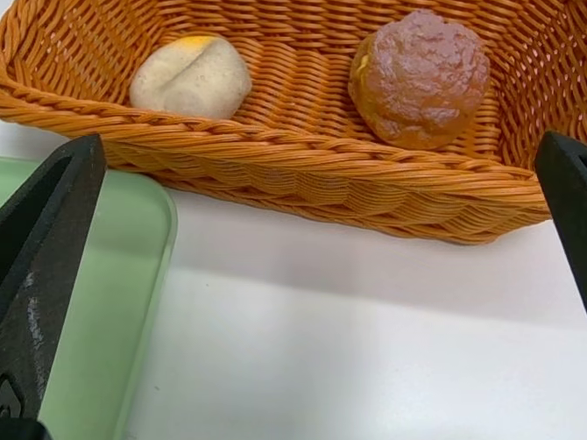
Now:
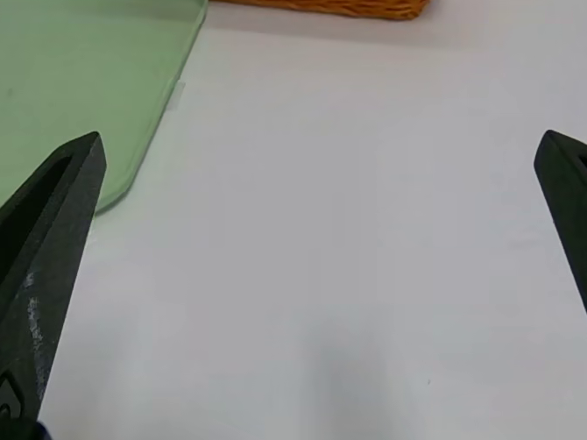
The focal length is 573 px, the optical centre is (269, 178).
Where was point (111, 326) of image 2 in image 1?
out of view
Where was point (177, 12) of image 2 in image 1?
[136, 231]
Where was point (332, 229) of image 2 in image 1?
out of view
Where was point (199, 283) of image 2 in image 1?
out of view
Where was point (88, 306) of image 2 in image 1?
out of view
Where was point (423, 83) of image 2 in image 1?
[511, 420]
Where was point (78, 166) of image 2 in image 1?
on the gripper
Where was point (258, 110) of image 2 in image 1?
out of view
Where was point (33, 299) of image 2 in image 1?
on the gripper
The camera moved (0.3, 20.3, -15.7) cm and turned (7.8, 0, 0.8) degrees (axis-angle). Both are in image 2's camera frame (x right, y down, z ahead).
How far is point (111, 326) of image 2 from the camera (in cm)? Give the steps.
Match in image 1: out of view, so can't triangulate
Depth: about 23.5 cm
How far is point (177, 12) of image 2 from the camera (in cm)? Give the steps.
Match in image 1: (136, 231)
Lens distortion: small
Corrected for the turn = (136, 231) rotated by (-7.8, 0, -0.8) degrees = (134, 313)
Disparity in y = 313 - 12 = 301 px
Pixels from centre = 313 - 178 = 135 px
Depth = (focal length * move down - pixels from centre * move ahead) / disparity = (573 * 20.3 - 135 * (-15.7)) / 301 = (11631.9 - (-2119.5)) / 301 = 13751.4 / 301 = 45.7 cm
